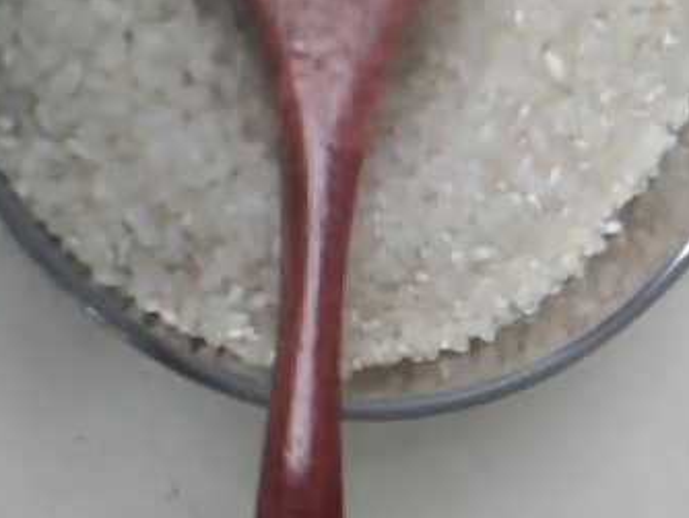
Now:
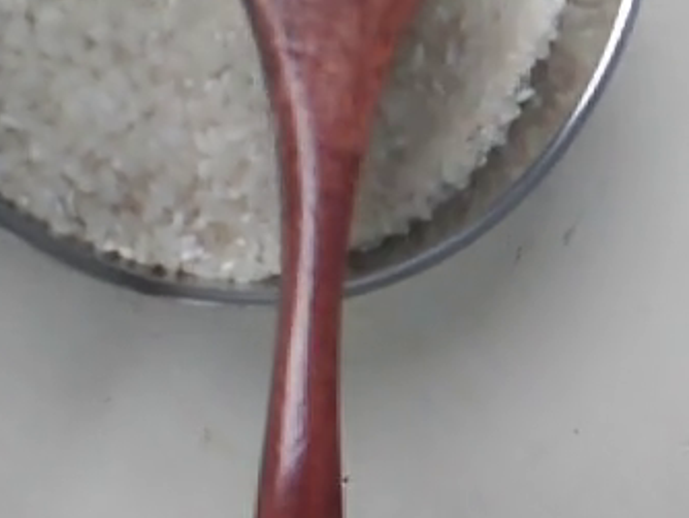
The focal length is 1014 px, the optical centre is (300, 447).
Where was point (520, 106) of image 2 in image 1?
[606, 239]
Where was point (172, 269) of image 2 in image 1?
[214, 344]
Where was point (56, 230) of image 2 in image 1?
[98, 279]
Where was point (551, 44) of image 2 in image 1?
[651, 181]
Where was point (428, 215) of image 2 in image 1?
[490, 336]
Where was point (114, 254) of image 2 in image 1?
[154, 316]
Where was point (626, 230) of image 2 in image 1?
[635, 358]
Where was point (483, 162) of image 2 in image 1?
[557, 290]
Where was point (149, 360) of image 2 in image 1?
[133, 403]
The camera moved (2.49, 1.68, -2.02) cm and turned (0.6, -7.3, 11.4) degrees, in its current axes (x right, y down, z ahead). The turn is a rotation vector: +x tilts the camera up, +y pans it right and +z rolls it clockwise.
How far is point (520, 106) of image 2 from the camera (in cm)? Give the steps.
In image 1: (606, 239)
Lens distortion: small
Without the rotation = (606, 239) rotated by (-0.6, 7.3, -11.4) degrees = (702, 169)
Shift in x = 702 - 520 = 182 px
Pixels from centre = 702 - 300 = 402 px
Depth = (focal length * move right - pixels from centre * move ahead) / shift = (1014 * 2.49 - 402 * (-2.02)) / 182 = (2524.86 - (-812.04)) / 182 = 3336.9 / 182 = 18.3 cm
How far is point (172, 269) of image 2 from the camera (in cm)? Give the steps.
In image 1: (214, 344)
Lens distortion: small
Without the rotation = (214, 344) rotated by (-0.6, 7.3, -11.4) degrees = (325, 361)
Shift in x = 325 - 172 = 153 px
Pixels from centre = 325 - 300 = 25 px
Depth = (focal length * move right - pixels from centre * move ahead) / shift = (1014 * 2.49 - 25 * (-2.02)) / 153 = (2524.86 - (-50.5)) / 153 = 2575.36 / 153 = 16.8 cm
